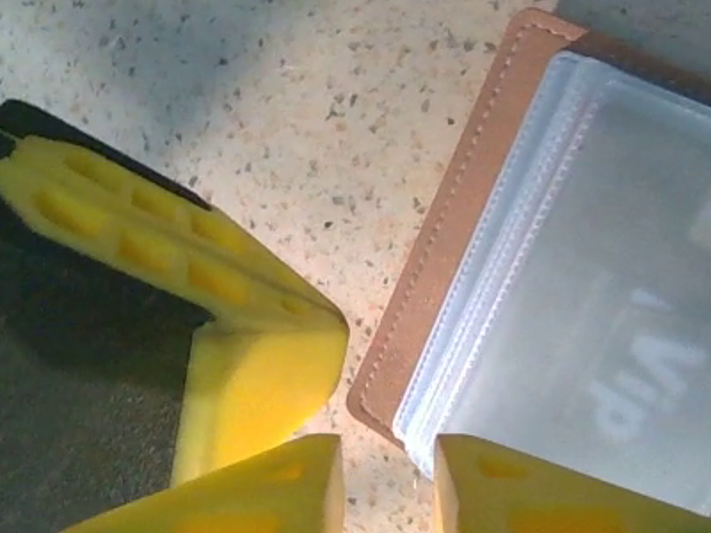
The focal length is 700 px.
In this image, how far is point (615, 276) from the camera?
0.127 meters

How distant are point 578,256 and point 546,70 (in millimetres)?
36

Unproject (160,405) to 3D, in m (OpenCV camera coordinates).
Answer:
(-0.025, 0.018, 0.093)

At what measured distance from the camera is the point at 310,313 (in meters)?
0.116

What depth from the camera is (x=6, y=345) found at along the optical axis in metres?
0.085

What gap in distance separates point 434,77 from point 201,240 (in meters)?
0.067

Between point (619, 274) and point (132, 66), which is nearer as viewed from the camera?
point (619, 274)

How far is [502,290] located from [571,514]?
0.235ft

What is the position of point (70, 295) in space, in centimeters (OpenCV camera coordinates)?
(-3.4, 0.3, 8.4)

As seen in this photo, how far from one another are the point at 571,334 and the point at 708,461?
0.032m

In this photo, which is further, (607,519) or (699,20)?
(699,20)

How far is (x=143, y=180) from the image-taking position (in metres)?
0.124

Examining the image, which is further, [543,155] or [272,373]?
[543,155]

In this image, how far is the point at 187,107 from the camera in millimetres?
193

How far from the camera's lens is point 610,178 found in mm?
123

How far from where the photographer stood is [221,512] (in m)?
0.073

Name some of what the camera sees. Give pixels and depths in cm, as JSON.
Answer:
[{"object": "opened card holder", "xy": [468, 205], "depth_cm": 14.7}]

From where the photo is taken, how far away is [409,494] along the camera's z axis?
0.180 metres
